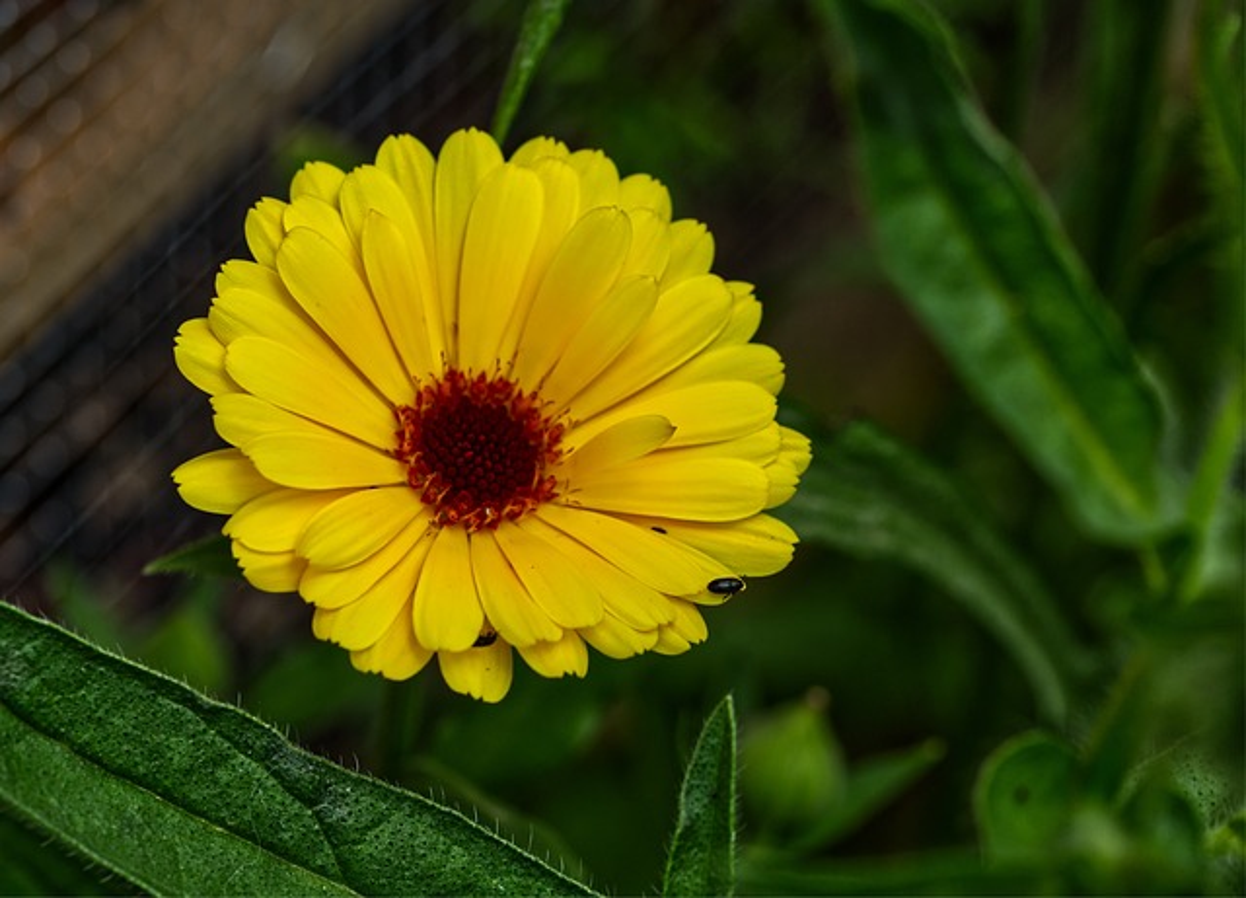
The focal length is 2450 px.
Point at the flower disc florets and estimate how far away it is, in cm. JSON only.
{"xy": [477, 450], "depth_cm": 22.5}
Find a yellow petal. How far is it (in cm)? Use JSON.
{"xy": [456, 209], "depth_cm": 21.9}
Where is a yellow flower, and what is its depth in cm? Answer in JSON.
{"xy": [489, 411], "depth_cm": 23.1}
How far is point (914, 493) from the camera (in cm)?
27.8
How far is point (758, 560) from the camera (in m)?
0.214
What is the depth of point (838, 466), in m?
0.266
